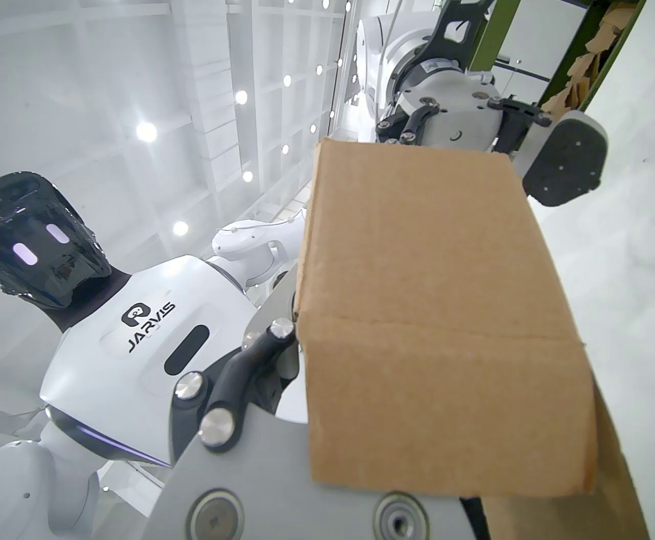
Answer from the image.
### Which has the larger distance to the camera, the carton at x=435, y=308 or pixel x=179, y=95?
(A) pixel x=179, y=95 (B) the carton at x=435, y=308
A

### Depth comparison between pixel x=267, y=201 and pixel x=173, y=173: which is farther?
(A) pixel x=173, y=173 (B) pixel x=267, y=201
B

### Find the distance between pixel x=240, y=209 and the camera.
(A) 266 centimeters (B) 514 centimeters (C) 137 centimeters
B

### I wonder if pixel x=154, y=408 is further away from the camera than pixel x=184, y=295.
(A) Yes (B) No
B

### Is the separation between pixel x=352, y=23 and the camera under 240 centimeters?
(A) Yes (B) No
B

